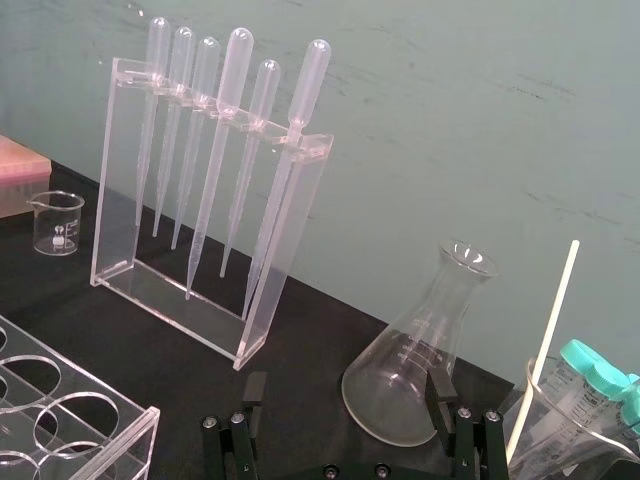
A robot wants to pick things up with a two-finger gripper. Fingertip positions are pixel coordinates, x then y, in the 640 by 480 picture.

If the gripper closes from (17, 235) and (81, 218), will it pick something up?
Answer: Yes

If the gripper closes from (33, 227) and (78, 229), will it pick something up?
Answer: No

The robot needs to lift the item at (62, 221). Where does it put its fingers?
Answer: [[13, 227], [95, 229]]

